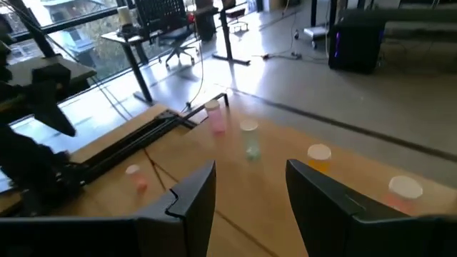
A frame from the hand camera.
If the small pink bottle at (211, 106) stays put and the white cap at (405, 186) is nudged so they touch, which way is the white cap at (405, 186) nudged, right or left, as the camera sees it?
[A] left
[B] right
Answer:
A
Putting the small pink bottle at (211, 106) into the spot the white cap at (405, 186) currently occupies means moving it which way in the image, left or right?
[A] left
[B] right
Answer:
B
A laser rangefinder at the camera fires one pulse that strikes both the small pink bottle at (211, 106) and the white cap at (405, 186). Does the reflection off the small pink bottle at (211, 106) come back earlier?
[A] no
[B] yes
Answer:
A
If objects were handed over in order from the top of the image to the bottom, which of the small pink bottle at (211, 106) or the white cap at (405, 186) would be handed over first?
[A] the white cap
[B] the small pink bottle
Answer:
B
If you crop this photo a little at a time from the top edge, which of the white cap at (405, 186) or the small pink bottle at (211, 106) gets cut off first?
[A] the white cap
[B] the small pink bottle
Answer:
B
